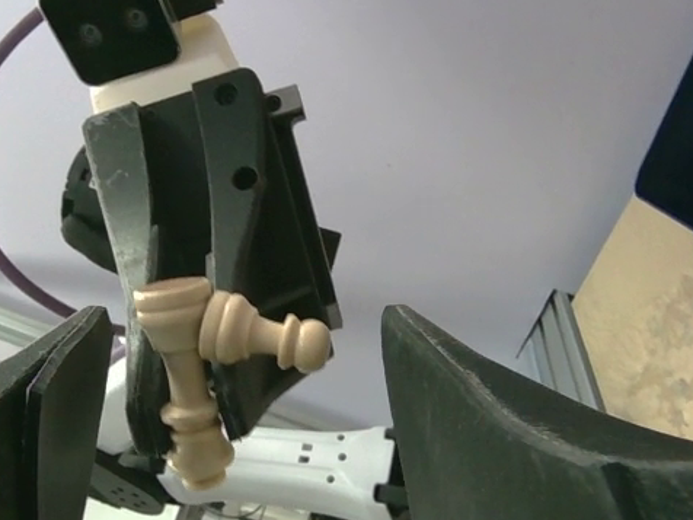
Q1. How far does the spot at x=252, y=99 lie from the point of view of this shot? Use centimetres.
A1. around 20cm

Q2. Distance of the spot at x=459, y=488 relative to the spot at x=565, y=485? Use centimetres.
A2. around 3cm

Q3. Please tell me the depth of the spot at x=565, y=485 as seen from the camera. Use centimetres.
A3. around 7cm

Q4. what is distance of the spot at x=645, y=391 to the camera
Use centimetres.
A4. around 49cm

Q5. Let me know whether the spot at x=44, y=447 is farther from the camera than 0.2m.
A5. no

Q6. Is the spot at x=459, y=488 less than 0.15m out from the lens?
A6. yes

